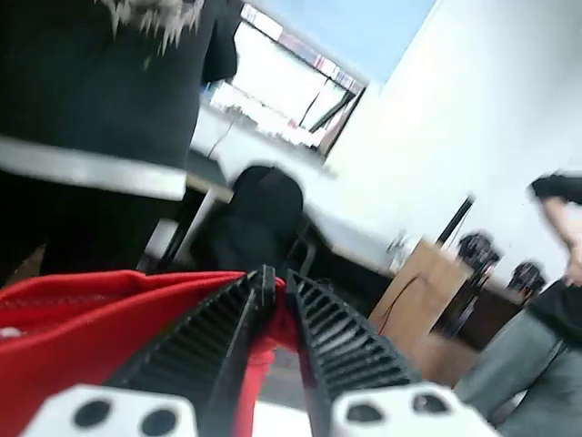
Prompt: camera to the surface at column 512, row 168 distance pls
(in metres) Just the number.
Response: 2.15

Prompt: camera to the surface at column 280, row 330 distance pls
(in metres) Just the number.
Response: 0.13

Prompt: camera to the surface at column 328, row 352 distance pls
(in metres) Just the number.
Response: 0.09

